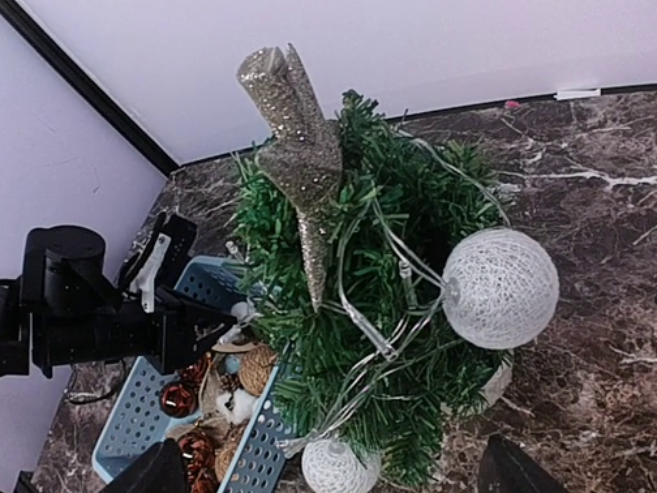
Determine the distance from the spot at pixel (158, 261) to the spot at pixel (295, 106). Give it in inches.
Roughly 12 inches.
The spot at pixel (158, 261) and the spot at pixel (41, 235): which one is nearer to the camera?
The spot at pixel (41, 235).
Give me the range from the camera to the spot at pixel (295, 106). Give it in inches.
Roughly 6 inches.
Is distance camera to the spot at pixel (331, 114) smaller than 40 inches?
Yes.
